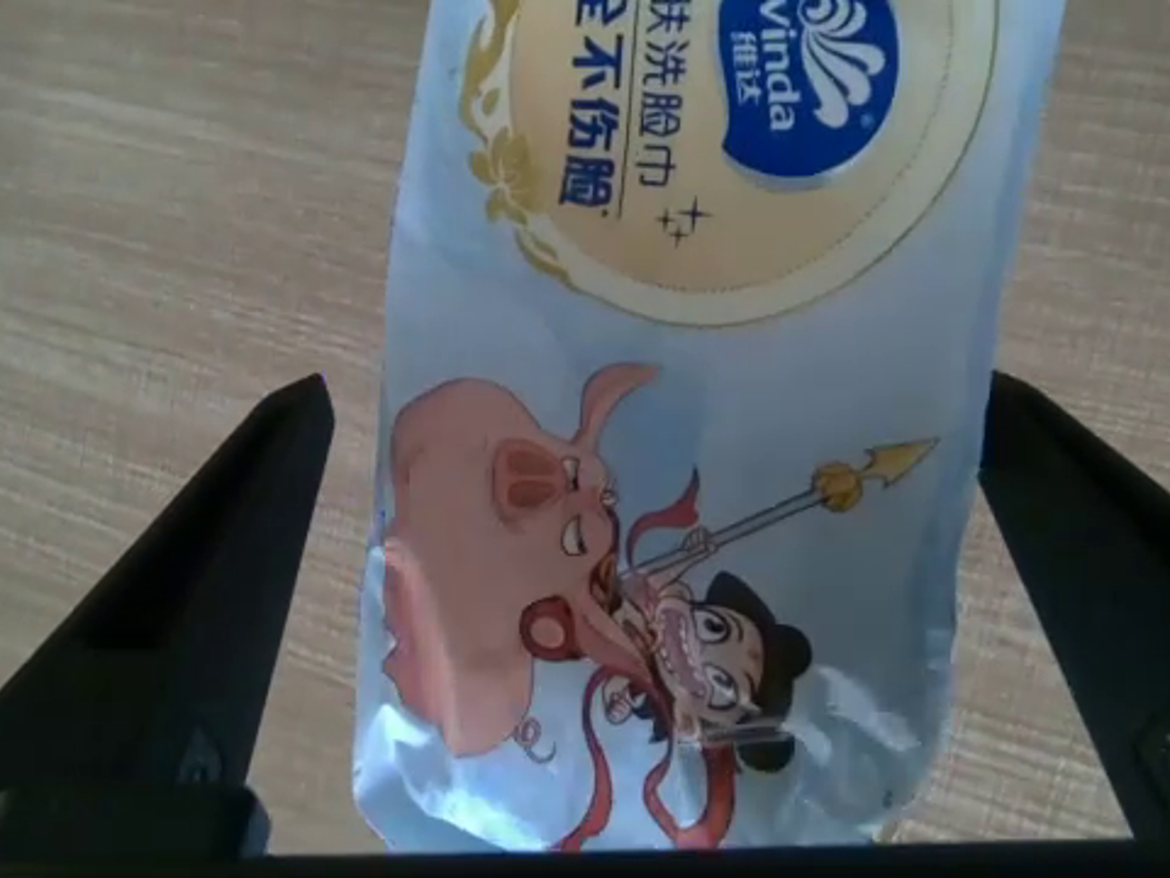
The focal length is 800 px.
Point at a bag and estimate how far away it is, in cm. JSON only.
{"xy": [712, 174], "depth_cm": 8.6}
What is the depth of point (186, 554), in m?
0.086
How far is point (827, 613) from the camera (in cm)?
9.0
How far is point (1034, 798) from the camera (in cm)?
17.4
